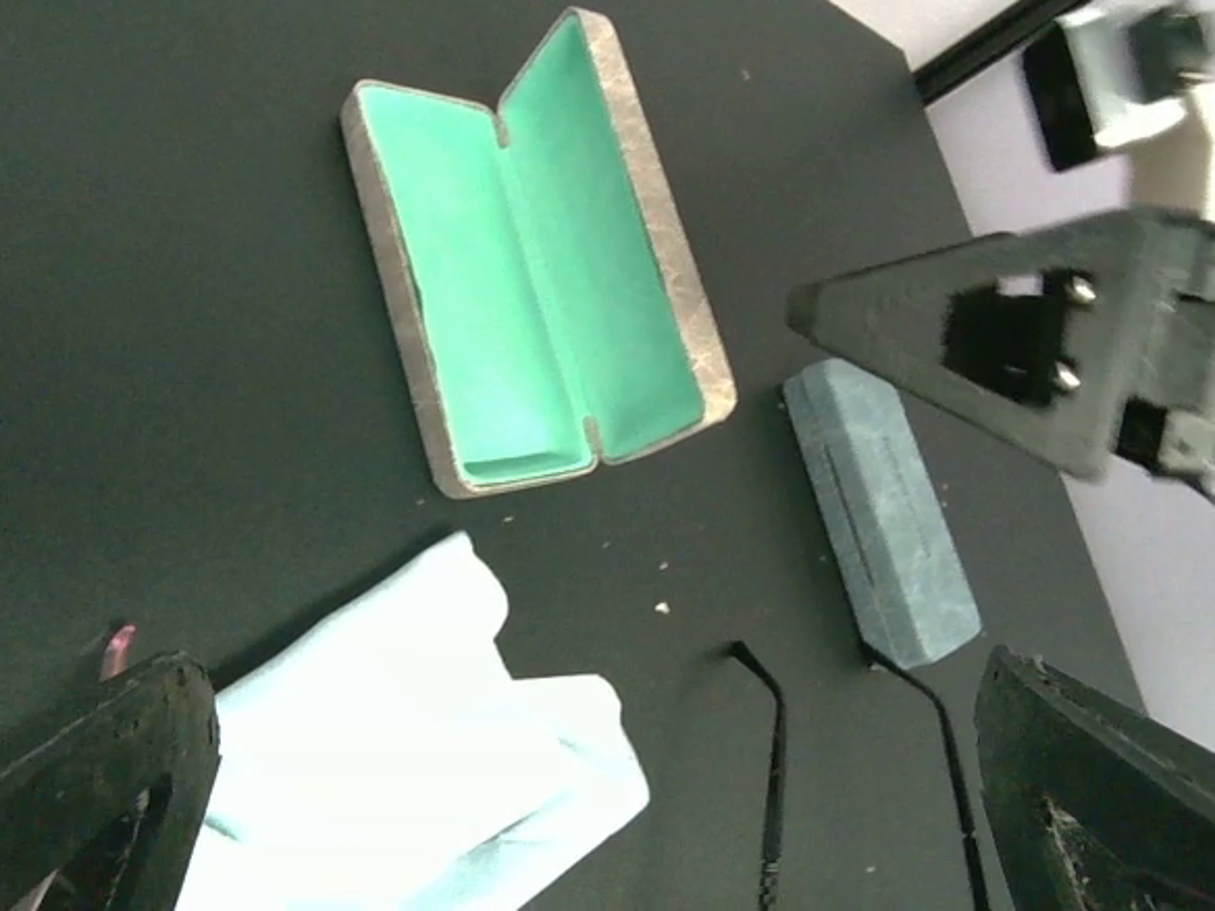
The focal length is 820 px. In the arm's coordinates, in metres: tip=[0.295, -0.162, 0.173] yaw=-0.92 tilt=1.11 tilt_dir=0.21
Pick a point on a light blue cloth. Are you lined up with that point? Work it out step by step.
Light blue cloth: at (406, 776)
Where the gripper would land if lowered vertically: (187, 781)
Offset right in the picture ≈ 0.059 m
Offset up in the picture ≈ 0.005 m
Picture right, in the arm's axes = (cos(yaw), sin(yaw)) = (cos(-0.92), sin(-0.92)) = (0.606, -0.796)
Picture up, in the arm's axes = (-sin(yaw), cos(yaw)) = (0.796, 0.606)
Move = offset right * picture right + offset up * picture up = 0.059 * (0.606, -0.796) + 0.005 * (0.796, 0.606) = (0.040, -0.044) m
New position = tip + move = (0.295, -0.162) + (0.040, -0.044) = (0.335, -0.206) m
Distance to move = sqrt(0.040^2 + (-0.044)^2) = 0.059 m
Lined up (within 0.02 m)? 0.059 >= 0.02, so no
